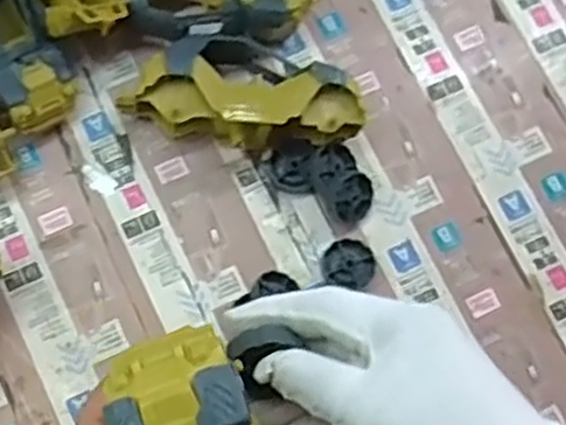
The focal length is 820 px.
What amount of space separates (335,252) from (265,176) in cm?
7.7

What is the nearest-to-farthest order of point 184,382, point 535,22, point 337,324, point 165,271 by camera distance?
point 184,382, point 337,324, point 165,271, point 535,22

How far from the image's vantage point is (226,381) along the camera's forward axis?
12.99 inches

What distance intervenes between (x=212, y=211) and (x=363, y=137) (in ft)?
0.421

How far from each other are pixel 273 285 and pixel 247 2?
0.205 meters

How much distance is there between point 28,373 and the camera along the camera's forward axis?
56.3 centimetres

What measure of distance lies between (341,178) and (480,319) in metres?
0.146

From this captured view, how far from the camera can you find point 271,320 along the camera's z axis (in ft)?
1.249

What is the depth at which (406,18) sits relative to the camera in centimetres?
67.6

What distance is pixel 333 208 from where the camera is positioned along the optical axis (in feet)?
1.998

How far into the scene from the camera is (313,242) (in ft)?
2.025

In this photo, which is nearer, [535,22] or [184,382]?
[184,382]

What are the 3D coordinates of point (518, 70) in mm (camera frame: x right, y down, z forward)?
(180, -108, 670)

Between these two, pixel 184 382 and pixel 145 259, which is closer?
pixel 184 382

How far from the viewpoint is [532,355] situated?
0.617 meters

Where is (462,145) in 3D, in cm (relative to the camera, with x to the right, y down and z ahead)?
(13.5, -5.0, 65.2)

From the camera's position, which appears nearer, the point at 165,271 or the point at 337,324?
the point at 337,324

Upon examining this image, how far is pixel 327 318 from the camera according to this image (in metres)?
0.370

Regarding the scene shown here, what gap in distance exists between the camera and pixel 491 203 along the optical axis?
64.5 centimetres

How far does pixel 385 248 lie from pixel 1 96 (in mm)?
301

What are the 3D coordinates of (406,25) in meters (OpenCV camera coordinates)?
(0.095, -0.147, 0.675)

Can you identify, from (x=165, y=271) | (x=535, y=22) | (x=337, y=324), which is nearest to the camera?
(x=337, y=324)

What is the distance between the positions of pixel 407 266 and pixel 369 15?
0.668 feet
